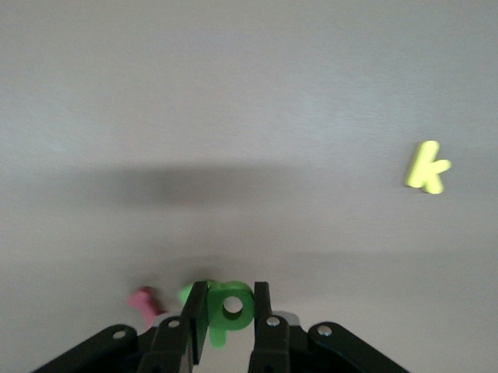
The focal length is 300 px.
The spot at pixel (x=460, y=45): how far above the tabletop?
0.0cm.
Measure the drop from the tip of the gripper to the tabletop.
6.1cm.
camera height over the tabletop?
21.6cm.
